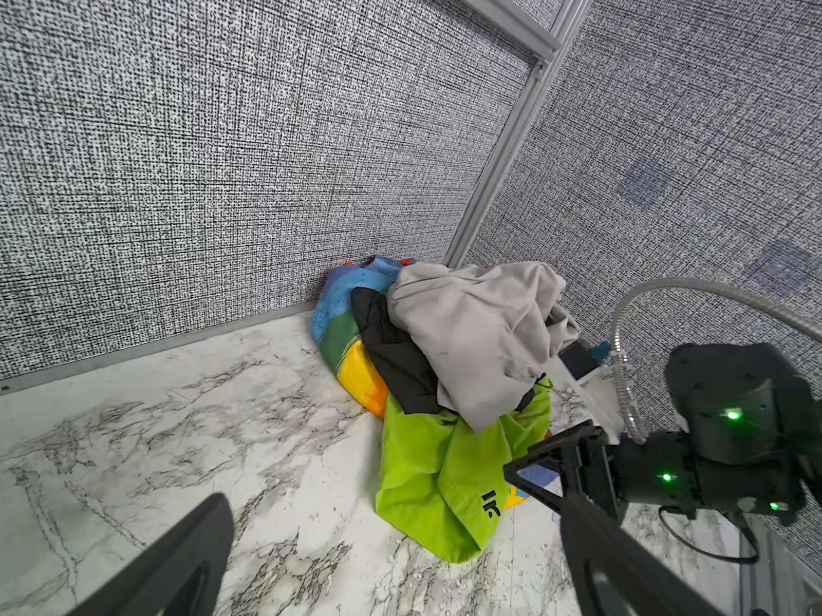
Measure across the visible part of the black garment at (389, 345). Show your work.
True size ≈ 21.8 cm
Edge pixels: (354, 288), (432, 413)
Size in the image = sqrt((432 - 354)^2 + (413 - 288)^2) = 147 px
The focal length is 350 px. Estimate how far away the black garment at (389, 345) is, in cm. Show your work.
Distance from the camera = focal length * true size / size in the image = 350 * 21.8 / 147 = 51.9 cm
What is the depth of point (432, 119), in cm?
60.2
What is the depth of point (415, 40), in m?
0.485
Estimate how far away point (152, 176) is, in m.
0.378
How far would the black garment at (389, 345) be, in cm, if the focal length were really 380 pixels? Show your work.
Distance from the camera = focal length * true size / size in the image = 380 * 21.8 / 147 = 56.4 cm
